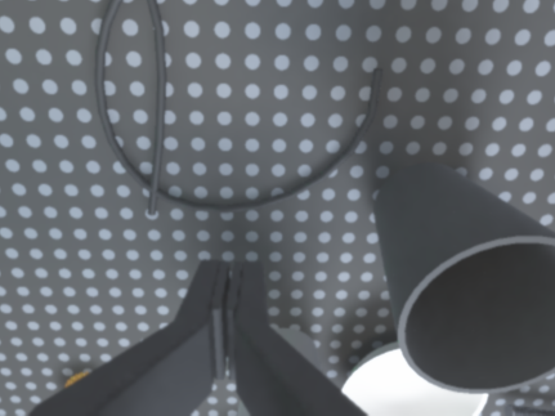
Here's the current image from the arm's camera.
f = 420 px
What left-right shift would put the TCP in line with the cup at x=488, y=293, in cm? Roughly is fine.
13 right

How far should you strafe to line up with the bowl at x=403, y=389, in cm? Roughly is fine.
11 right

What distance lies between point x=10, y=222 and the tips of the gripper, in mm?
242

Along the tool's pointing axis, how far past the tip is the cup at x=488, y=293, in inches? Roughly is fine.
4

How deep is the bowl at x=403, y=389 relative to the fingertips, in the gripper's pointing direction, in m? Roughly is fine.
0.16

